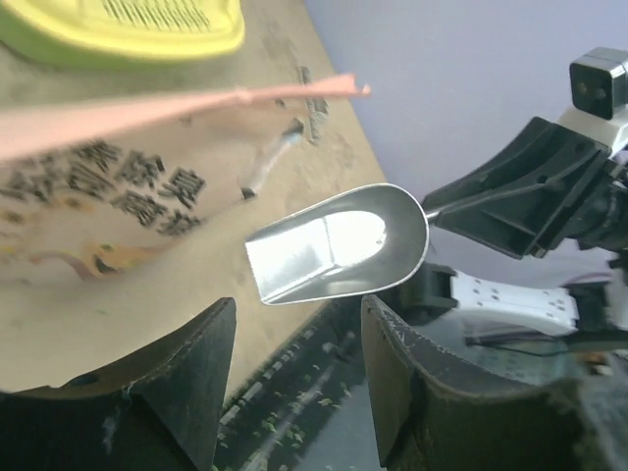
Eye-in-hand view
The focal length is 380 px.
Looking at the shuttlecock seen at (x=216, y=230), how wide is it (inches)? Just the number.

Shuttlecock not visible

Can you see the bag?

Yes

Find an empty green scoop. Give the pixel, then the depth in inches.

Empty green scoop not visible

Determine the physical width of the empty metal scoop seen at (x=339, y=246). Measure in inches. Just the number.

2.9

